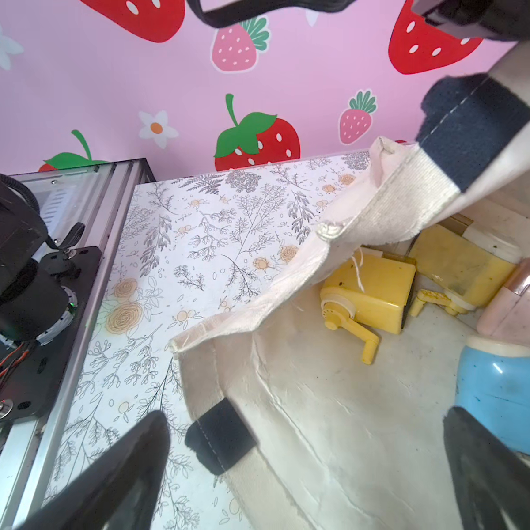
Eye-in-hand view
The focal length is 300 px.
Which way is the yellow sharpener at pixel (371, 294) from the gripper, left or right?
right
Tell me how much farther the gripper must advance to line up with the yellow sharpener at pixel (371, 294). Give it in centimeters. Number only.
17
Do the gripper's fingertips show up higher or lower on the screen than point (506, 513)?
higher
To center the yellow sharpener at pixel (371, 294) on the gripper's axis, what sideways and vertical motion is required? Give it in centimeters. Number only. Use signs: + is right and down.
[6, 6]
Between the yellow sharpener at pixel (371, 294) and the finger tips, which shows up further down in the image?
the finger tips
